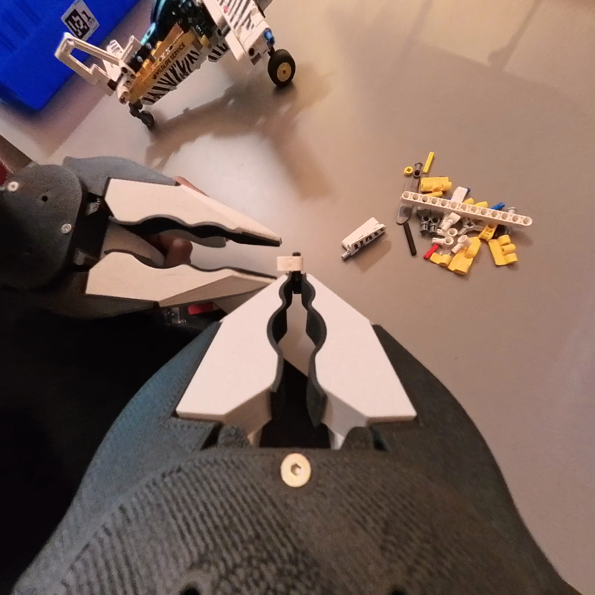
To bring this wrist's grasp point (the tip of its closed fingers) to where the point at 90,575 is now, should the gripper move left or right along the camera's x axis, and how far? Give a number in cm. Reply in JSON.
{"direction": "left", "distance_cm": 3.1}

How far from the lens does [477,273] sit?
0.704 ft

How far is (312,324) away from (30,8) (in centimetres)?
51.7

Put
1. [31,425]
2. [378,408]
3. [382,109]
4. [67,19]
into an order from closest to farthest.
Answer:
[378,408], [31,425], [382,109], [67,19]

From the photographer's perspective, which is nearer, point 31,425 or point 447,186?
point 31,425

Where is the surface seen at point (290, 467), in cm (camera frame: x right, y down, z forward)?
(-0.1, 3.5, 5.2)

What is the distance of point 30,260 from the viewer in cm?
13.4

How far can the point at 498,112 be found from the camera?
0.245 m

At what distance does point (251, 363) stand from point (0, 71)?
50.9cm

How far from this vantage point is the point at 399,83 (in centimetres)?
27.2

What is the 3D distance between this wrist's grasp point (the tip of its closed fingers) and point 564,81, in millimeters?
337

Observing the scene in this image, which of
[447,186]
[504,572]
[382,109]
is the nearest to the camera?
[504,572]

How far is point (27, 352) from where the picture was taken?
189mm

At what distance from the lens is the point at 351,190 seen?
0.824 feet

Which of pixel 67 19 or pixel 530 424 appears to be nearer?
pixel 530 424

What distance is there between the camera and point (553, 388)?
187 mm

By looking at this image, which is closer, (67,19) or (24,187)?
(24,187)

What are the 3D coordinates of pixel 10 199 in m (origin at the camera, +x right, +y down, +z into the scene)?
(-0.160, -0.054, 0.139)

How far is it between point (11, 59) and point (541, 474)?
26.78 inches

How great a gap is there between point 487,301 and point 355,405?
0.203m

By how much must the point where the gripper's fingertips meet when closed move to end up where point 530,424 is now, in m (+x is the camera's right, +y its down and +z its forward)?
(0.172, 0.108, 0.032)

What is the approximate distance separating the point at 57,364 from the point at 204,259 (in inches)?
5.71

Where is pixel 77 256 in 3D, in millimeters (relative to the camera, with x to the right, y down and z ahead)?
(-122, -23, 138)

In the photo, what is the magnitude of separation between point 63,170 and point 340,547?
203 mm

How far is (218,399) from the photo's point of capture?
0.221 feet

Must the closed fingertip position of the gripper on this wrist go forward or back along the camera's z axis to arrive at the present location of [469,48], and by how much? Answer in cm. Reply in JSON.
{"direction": "forward", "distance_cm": 11.5}

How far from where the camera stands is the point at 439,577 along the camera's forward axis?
0.124 feet
